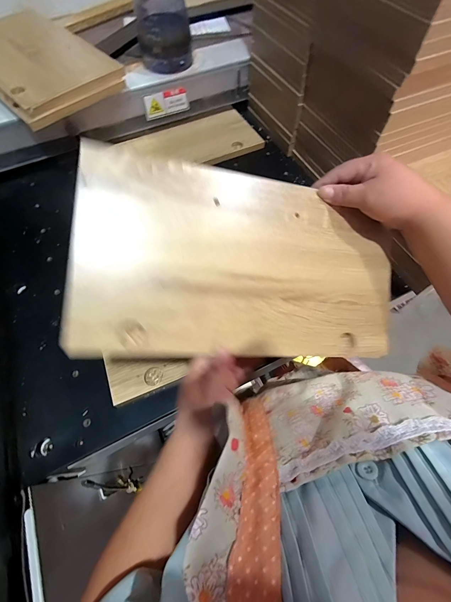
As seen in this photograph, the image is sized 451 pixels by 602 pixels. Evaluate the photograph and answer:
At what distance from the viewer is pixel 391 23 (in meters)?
0.32

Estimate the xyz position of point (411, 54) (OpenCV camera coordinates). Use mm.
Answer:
(213, -281, 314)

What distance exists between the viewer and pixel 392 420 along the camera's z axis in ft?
0.66

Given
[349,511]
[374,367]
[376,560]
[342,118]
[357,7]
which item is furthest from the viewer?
[374,367]

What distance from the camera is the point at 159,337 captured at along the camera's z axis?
0.28m

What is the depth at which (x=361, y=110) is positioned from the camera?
405 millimetres

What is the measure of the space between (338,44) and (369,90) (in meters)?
0.09

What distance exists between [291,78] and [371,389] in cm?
56.2

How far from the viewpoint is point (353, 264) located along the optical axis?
0.34m

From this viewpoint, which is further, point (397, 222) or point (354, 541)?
point (397, 222)

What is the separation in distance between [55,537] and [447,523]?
0.43 m

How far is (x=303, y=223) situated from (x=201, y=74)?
49.9cm

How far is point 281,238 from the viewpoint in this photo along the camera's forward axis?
31.3cm

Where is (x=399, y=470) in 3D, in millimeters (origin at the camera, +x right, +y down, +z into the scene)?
(113, 110, 178)

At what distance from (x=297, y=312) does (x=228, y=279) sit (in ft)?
0.30

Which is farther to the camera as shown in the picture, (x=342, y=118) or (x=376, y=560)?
(x=342, y=118)

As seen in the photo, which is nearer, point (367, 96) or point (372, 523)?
point (372, 523)

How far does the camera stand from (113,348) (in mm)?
266

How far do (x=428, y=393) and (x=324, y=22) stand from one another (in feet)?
1.69

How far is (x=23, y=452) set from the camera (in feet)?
1.17

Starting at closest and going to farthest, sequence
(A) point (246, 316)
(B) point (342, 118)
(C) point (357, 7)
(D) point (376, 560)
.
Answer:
(D) point (376, 560) < (A) point (246, 316) < (C) point (357, 7) < (B) point (342, 118)

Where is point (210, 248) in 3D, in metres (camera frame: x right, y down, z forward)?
(-0.016, -0.055, 0.288)

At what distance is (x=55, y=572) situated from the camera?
0.33 meters
